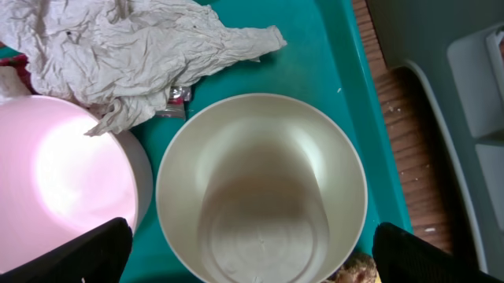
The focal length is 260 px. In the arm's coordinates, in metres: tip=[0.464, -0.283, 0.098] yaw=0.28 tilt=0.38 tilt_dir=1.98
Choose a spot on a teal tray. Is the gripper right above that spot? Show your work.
Teal tray: pixel (316, 71)
Where the gripper would land: (257, 180)
Gap right in the image ≈ 0.040 m
Gap up in the image ≈ 0.076 m
Image right, in the arm's axes = (cos(yaw), sin(yaw)) = (cos(0.28), sin(0.28)) = (0.961, 0.276)
Image up, in the arm's axes = (-sin(yaw), cos(yaw)) = (-0.276, 0.961)
Move = gap right * image right + gap up * image up = 0.040 * (0.961, 0.276) + 0.076 * (-0.276, 0.961) = (0.017, 0.084) m
New position = tip + move = (0.464, -0.283) + (0.017, 0.084) = (0.481, -0.199) m
Distance to move = sqrt(0.017^2 + 0.084^2) = 0.086 m
Lined up (within 0.02 m)? 0.086 >= 0.02, so no
